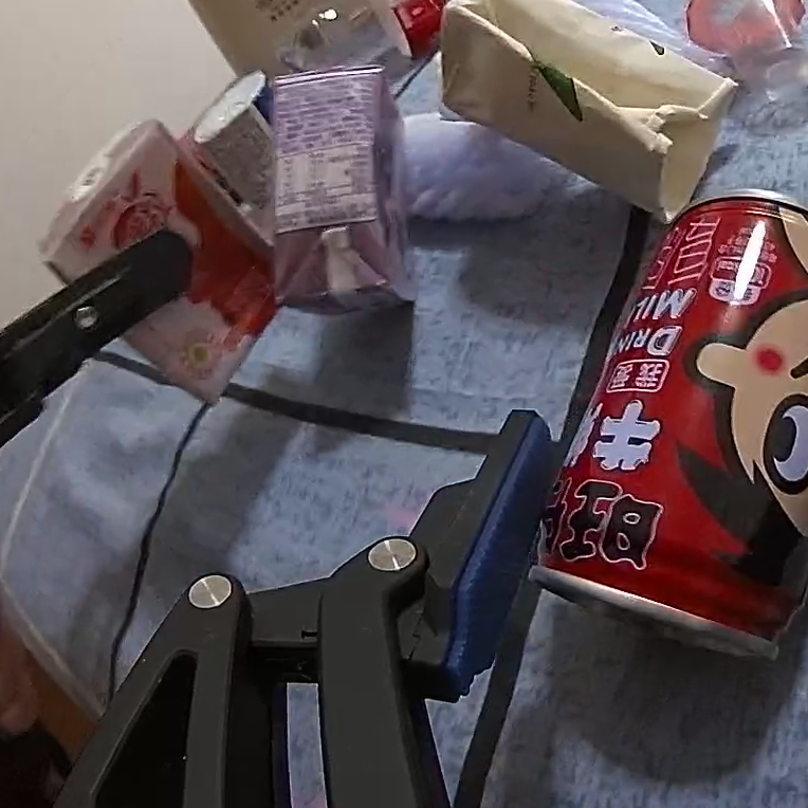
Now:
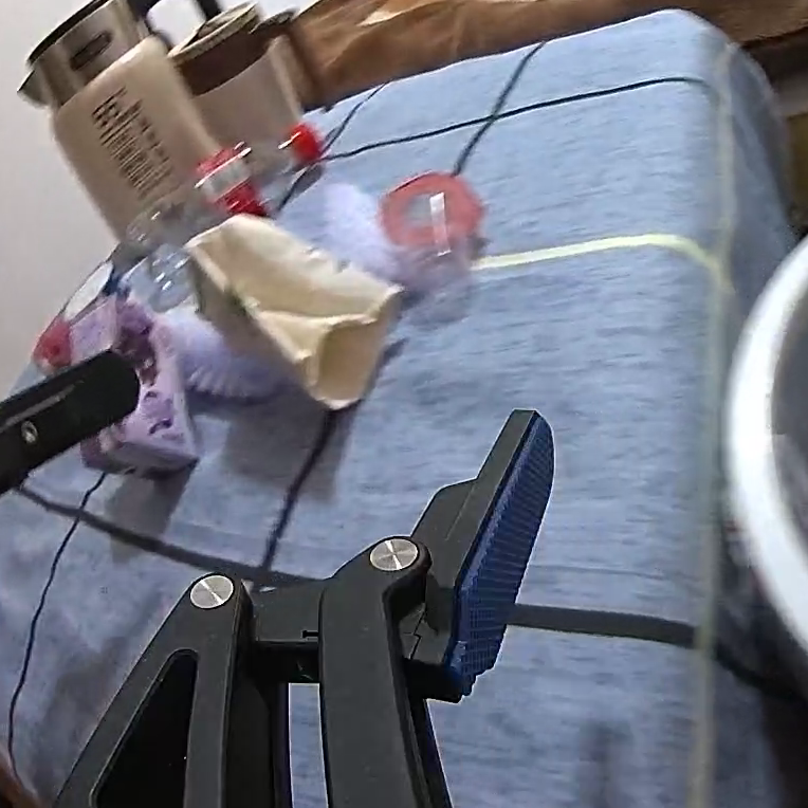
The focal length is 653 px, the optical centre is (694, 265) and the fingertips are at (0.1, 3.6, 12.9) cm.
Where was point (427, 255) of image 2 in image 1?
[760, 49]
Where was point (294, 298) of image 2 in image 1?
[598, 83]
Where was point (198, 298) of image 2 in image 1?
[448, 84]
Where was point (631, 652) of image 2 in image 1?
out of view
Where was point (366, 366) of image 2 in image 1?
[695, 172]
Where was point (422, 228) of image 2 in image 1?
[749, 19]
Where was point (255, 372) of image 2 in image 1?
[514, 185]
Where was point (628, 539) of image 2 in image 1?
out of view
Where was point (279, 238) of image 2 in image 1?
[572, 9]
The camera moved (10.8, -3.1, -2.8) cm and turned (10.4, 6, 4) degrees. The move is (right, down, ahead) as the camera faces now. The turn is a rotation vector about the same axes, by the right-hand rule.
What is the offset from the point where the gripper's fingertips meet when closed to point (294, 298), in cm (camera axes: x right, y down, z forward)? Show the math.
Same point in image 1: (598, 83)
Lens distortion: too large to triangulate
Depth by eye ≈ 22.1 cm
Right of the camera ≈ -15.7 cm
Down from the camera ≈ 1.3 cm
Offset = (right, down, depth) − fingertips = (-15.7, 1.3, 22.1) − (0.1, 3.6, 12.9) = (-15.8, -2.3, 9.2) cm
Would closing now pinch that exact spot? no
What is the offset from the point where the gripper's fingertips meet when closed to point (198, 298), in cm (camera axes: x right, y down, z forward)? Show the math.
Same point in image 1: (448, 84)
Lens distortion: too large to triangulate
Depth by eye ≈ 20.8 cm
Right of the camera ≈ -20.1 cm
Down from the camera ≈ 1.4 cm
Offset = (right, down, depth) − fingertips = (-20.1, 1.4, 20.8) − (0.1, 3.6, 12.9) = (-20.2, -2.2, 7.9) cm
Would closing now pinch that exact spot? no
